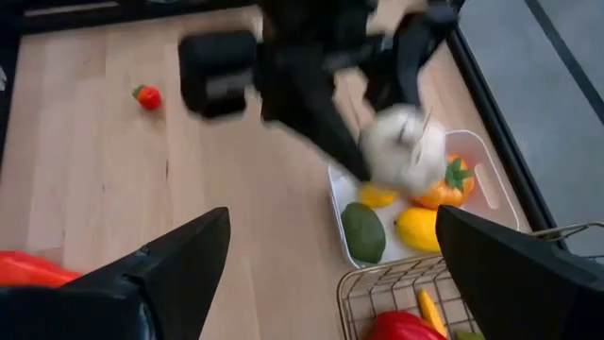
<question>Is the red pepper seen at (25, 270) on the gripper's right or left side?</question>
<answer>left</answer>
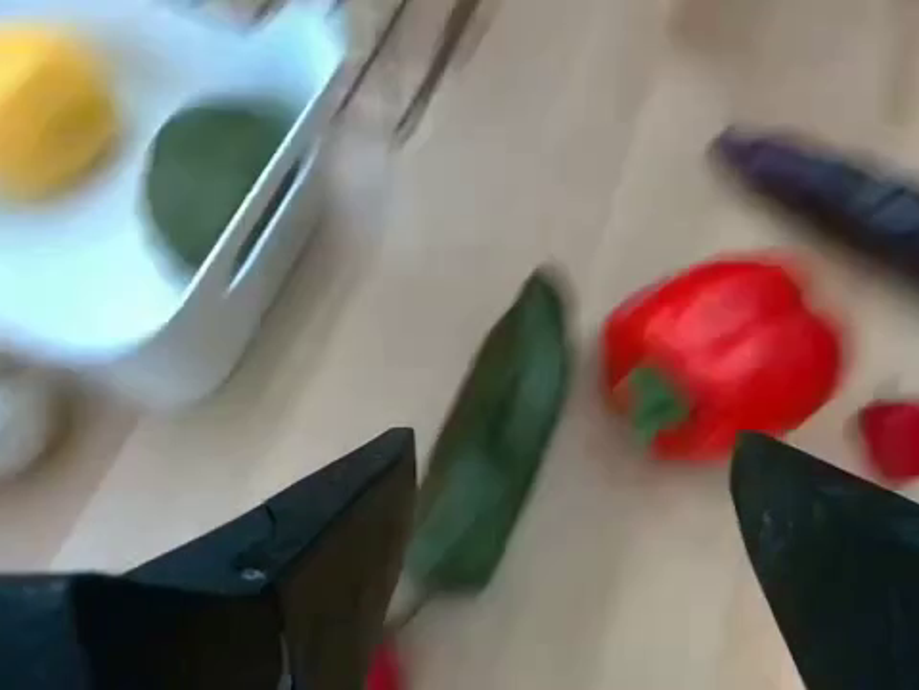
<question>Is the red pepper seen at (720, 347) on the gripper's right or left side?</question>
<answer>right</answer>
